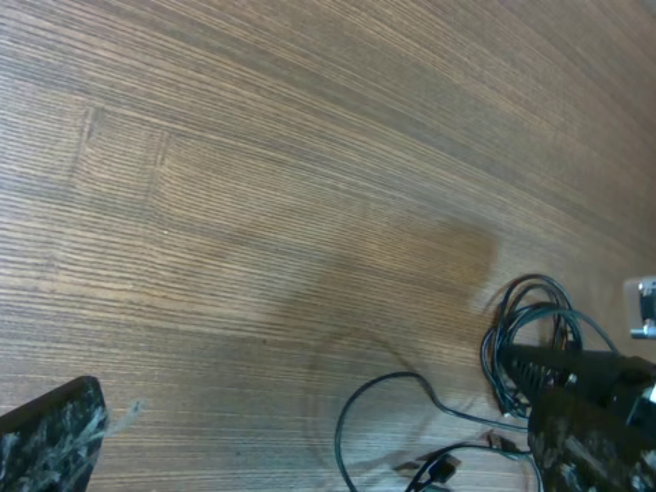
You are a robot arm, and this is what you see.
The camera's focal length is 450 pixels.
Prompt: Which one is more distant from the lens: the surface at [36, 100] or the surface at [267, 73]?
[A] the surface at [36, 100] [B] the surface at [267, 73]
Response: B

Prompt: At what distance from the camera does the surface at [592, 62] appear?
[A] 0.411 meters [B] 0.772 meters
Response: A

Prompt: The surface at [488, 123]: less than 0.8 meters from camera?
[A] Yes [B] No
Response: A

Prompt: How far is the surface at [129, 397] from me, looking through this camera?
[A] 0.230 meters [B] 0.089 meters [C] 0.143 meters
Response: A

